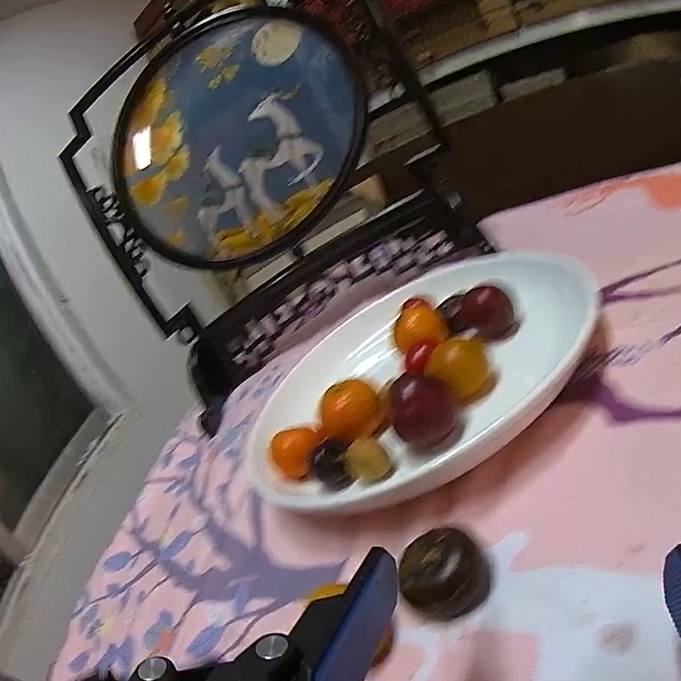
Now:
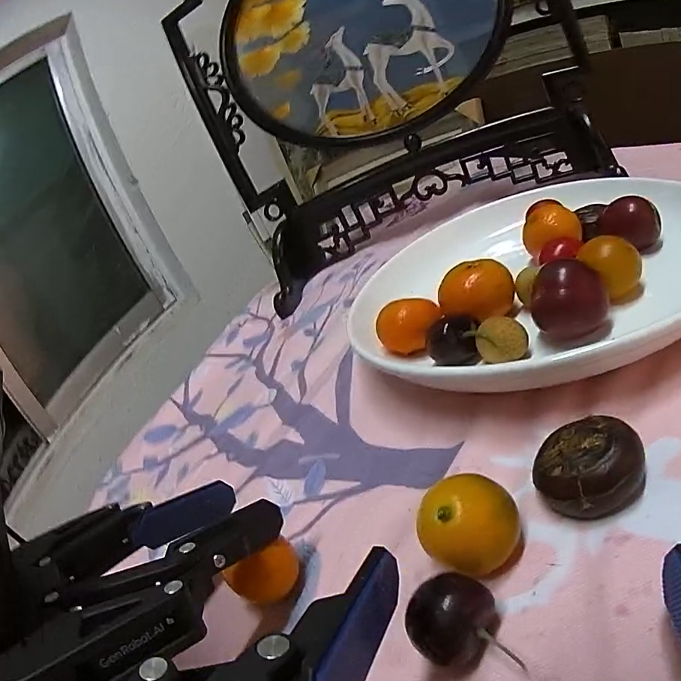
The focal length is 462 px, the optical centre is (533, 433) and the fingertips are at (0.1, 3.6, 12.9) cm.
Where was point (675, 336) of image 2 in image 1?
[519, 428]
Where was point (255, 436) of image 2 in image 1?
[193, 563]
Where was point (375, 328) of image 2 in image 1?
[268, 458]
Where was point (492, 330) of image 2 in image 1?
[356, 453]
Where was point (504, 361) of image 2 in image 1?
[370, 481]
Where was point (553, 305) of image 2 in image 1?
[405, 421]
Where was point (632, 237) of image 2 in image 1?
[488, 326]
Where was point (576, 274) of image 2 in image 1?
[422, 388]
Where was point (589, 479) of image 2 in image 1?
[433, 588]
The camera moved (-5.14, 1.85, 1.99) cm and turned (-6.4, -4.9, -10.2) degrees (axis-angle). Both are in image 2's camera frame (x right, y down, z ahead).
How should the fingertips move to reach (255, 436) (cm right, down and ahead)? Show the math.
Same point in image 1: (193, 563)
Lens distortion: too large to triangulate
Estimated depth ≈ 28.0 cm
Right of the camera ≈ -19.4 cm
Down from the camera ≈ 0.2 cm
From the fingertips = (right, down, depth) − fingertips = (-19.4, 0.2, 28.0) − (0.1, 3.6, 12.9) = (-19.5, -3.4, 15.1) cm
Would closing now pinch that exact spot? no
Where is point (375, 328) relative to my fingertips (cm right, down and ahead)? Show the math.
Same point in image 1: (268, 458)
Lens distortion: too large to triangulate
Estimated depth ≈ 24.9 cm
Right of the camera ≈ -9.1 cm
Down from the camera ≈ -6.1 cm
From the fingertips = (right, down, depth) − fingertips = (-9.1, -6.1, 24.9) − (0.1, 3.6, 12.9) = (-9.2, -9.7, 12.0) cm
Would closing now pinch that exact spot? no
